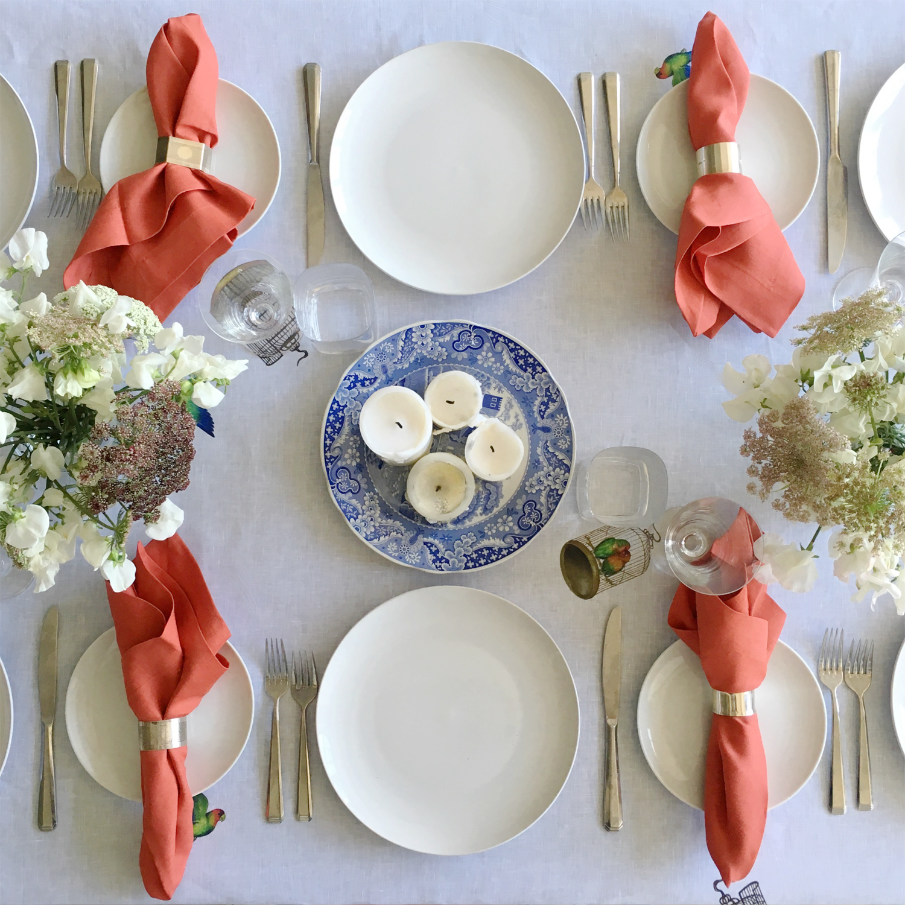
Could you tell me the width of the blue and white patterned plate at (492, 501) in millimetres?
257 millimetres
Measure the width of the white dinner plate at (448, 720) from the image. Answer in millimetres.
267 millimetres
How far is the coral linen napkin at (729, 211) away from the white dinner plate at (448, 720) in millimetres?
594 millimetres
